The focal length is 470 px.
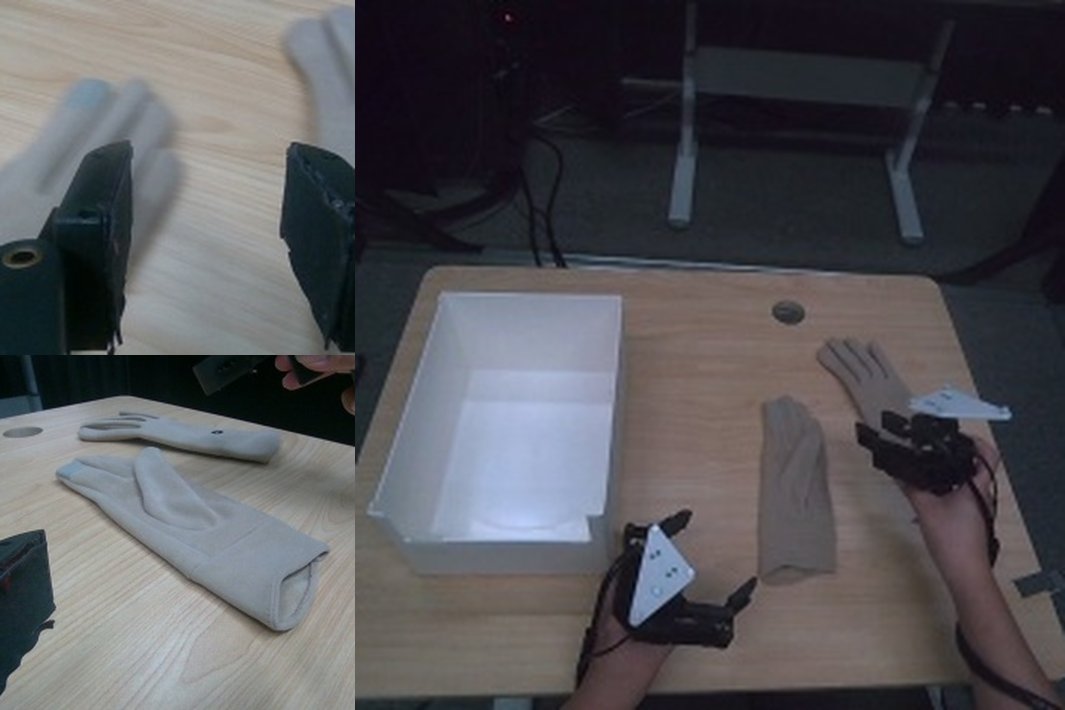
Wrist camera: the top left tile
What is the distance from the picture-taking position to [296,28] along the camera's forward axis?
268 millimetres

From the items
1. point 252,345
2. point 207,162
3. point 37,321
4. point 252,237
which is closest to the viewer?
point 37,321

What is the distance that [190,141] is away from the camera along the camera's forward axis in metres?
0.230

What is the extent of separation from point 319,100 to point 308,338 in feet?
0.368

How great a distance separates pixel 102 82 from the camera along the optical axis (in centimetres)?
23.4

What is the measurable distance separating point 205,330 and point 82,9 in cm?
21.6

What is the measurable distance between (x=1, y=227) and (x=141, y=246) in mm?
61

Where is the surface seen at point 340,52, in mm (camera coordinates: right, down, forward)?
(86, -66, 246)

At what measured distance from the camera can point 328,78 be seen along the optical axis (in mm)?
235

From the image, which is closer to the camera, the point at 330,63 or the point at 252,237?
the point at 252,237

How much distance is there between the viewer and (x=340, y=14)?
0.875ft

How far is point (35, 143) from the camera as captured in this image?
0.219 meters

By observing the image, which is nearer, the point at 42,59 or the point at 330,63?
the point at 330,63

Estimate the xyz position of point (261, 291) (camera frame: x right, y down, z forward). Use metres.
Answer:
(0.032, 0.044, 0.184)

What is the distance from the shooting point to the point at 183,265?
0.625 ft

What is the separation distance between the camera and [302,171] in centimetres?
9.4

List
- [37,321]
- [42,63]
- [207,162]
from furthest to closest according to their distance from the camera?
[42,63] > [207,162] > [37,321]

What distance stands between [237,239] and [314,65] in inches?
4.24

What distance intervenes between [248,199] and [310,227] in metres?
0.119

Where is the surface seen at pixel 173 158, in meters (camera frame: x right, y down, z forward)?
(-0.002, -0.009, 0.223)

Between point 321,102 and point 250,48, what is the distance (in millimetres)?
65

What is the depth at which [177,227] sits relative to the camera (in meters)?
0.201

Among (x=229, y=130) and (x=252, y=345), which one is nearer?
(x=252, y=345)
